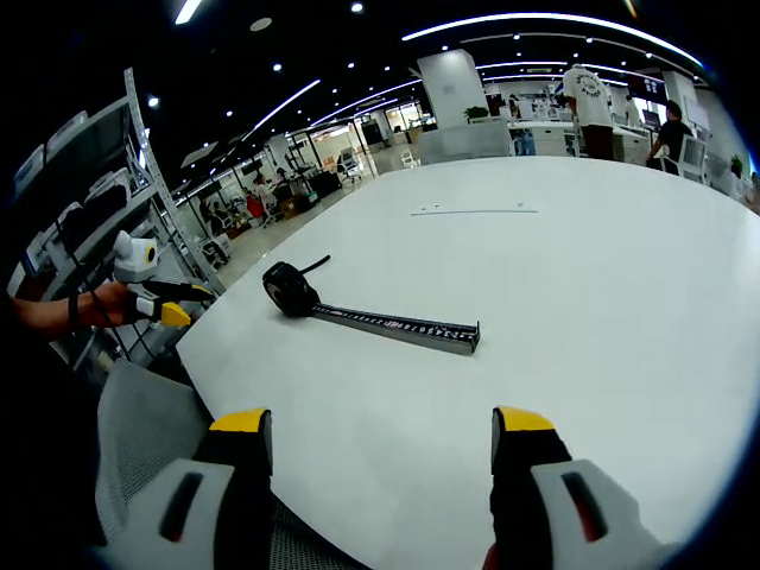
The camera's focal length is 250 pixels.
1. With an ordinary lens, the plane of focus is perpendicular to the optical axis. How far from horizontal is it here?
roughly 57°
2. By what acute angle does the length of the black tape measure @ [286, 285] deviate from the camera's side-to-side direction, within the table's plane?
roughly 30°
